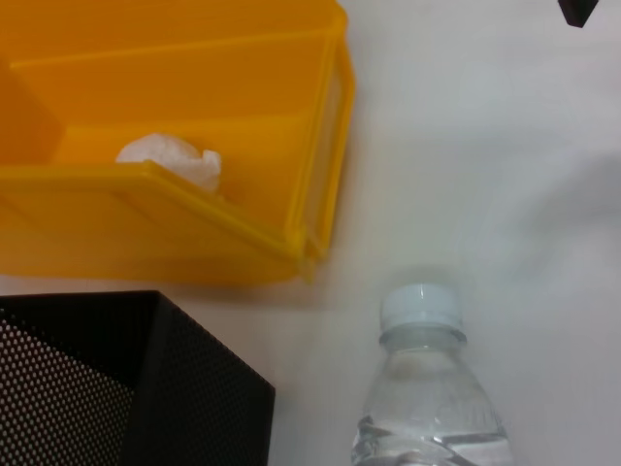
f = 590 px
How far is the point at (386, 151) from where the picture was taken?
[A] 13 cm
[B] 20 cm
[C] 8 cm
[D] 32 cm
D
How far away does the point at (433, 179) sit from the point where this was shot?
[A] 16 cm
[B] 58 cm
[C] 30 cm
C
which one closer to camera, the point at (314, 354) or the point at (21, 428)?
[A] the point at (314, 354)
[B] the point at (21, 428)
B
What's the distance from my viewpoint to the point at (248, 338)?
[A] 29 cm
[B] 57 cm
A
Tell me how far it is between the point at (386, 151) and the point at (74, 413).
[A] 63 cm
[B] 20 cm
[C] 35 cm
B
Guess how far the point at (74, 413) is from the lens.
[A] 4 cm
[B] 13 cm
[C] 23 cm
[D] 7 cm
C
